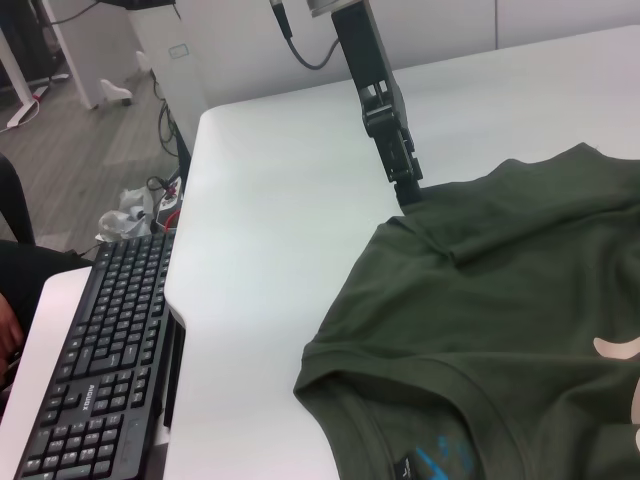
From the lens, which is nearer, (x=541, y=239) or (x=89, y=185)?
(x=541, y=239)

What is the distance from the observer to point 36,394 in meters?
0.706

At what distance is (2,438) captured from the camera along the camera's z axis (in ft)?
2.167

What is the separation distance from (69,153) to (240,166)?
228.3cm

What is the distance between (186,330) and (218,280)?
0.055 m

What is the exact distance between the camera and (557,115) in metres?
0.601

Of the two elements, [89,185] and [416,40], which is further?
[89,185]

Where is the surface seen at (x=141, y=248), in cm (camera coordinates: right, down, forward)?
(-27.1, 0.9, 89.3)

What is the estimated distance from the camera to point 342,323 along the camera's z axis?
413 mm

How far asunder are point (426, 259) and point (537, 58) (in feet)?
1.294

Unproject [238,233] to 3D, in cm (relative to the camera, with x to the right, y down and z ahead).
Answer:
(-7.7, -0.8, 53.2)

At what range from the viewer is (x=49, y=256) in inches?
39.92

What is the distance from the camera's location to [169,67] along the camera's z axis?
1539 millimetres

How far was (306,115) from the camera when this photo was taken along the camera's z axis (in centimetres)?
70.9

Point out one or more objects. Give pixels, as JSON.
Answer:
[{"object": "black jointed link", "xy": [385, 114]}]

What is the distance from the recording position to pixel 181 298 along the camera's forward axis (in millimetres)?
472

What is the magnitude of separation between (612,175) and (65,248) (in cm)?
189.0

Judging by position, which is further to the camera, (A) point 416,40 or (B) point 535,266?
(A) point 416,40
